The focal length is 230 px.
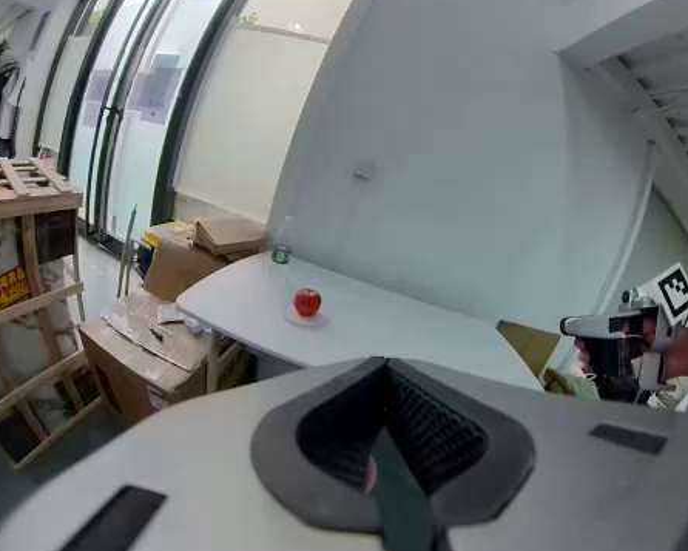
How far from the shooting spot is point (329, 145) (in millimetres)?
938

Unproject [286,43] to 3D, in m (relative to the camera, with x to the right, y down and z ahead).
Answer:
(-0.395, -1.302, 0.972)

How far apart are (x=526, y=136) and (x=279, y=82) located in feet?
4.49

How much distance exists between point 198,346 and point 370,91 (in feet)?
3.91

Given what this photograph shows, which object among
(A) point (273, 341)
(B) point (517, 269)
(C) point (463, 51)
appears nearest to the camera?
(A) point (273, 341)

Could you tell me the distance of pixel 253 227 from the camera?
1048 millimetres

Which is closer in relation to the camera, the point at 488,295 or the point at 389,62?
the point at 389,62

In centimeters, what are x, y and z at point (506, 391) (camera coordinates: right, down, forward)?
(6.1, 4.8, 7.4)

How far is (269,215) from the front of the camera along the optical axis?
1044 millimetres

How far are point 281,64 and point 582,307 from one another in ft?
8.12

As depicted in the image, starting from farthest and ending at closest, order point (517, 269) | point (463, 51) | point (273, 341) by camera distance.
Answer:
1. point (517, 269)
2. point (463, 51)
3. point (273, 341)

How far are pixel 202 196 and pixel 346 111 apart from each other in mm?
1002

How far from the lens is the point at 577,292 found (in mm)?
1068

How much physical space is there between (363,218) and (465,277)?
1.964 feet

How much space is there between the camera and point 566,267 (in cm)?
102.0

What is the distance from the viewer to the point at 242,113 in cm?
113.1

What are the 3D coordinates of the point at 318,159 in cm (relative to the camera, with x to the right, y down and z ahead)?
(-12.4, -50.7, 96.1)

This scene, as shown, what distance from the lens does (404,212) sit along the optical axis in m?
1.01

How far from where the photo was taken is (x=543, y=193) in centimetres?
90.0

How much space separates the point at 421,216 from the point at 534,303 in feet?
2.94

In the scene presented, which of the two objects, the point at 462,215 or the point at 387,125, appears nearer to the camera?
the point at 387,125

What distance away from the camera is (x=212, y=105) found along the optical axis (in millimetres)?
1130
